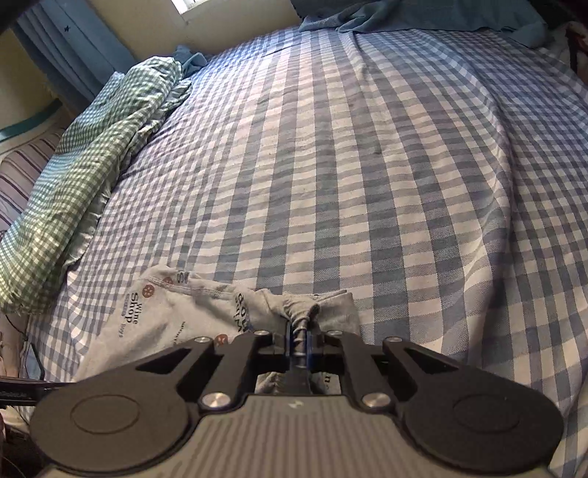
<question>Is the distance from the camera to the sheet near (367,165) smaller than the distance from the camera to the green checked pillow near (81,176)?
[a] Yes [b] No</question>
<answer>a</answer>
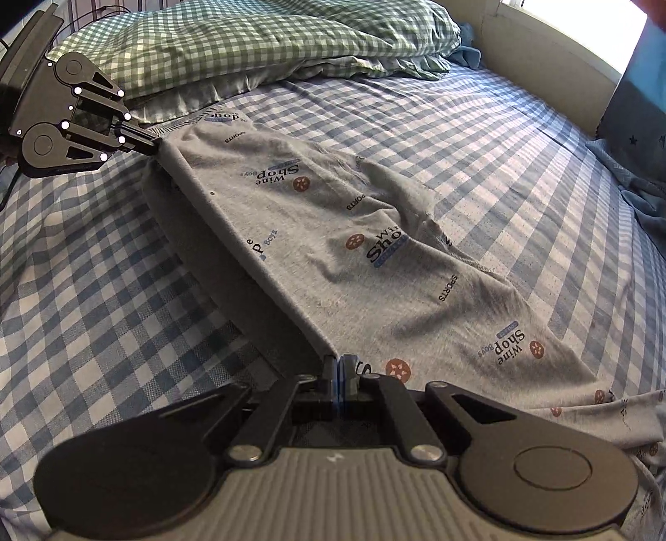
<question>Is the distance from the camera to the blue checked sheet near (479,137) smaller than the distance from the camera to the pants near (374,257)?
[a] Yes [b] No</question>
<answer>b</answer>
